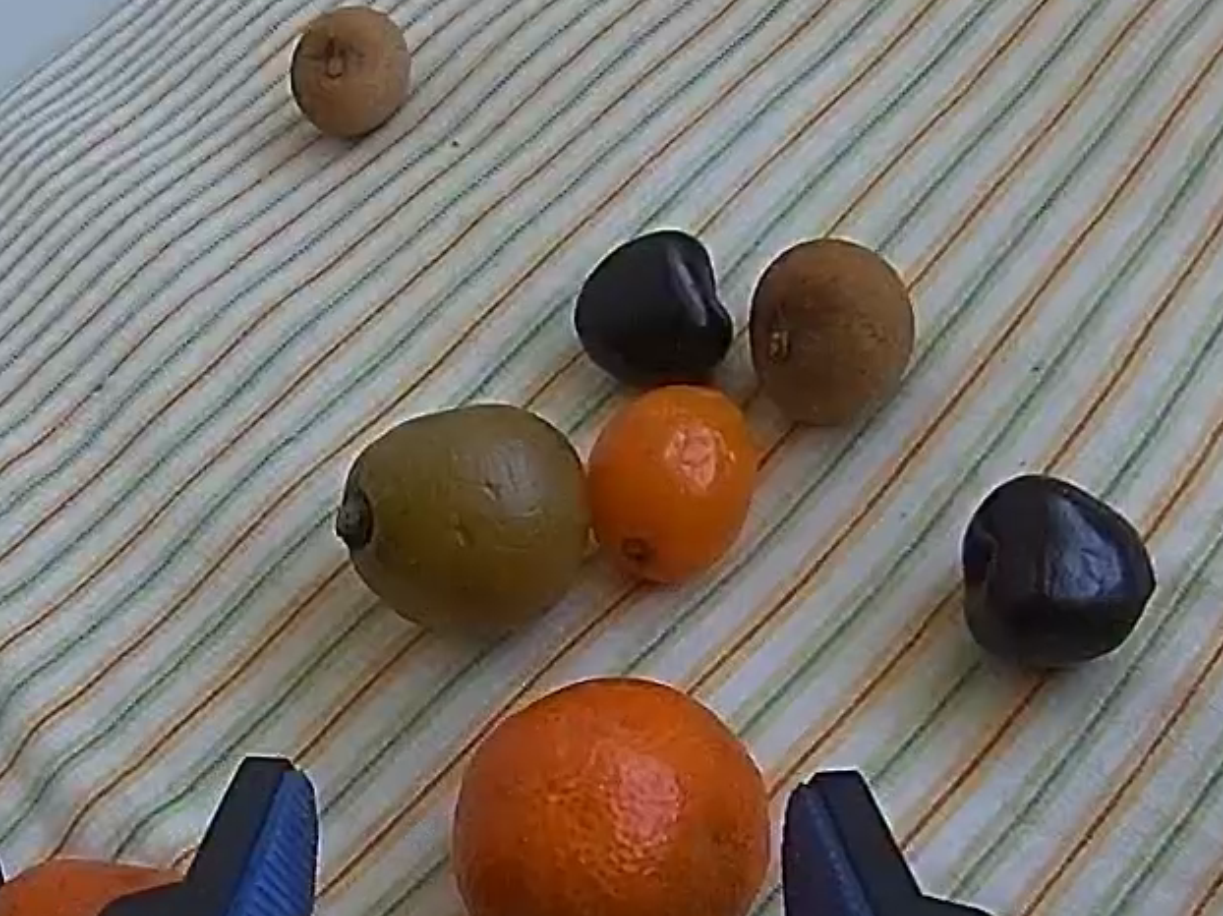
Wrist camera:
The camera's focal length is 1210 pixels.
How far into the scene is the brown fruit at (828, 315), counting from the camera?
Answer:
17 centimeters.
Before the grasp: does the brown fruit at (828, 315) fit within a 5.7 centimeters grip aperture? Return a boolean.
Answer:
True
